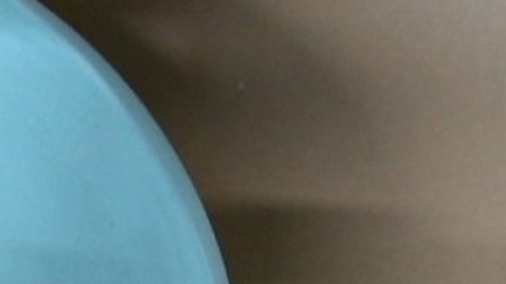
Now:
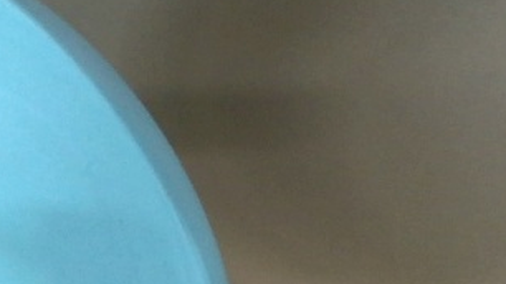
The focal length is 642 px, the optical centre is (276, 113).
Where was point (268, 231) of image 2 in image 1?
out of view
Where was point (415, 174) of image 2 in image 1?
out of view
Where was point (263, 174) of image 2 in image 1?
out of view
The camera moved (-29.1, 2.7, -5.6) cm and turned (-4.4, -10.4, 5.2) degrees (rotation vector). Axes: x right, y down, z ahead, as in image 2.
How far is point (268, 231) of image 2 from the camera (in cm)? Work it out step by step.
Match in image 1: out of view, so can't triangulate
Depth ≈ 35.3 cm
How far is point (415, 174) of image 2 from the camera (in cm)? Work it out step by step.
Match in image 1: out of view, so can't triangulate
Depth ≈ 32.3 cm
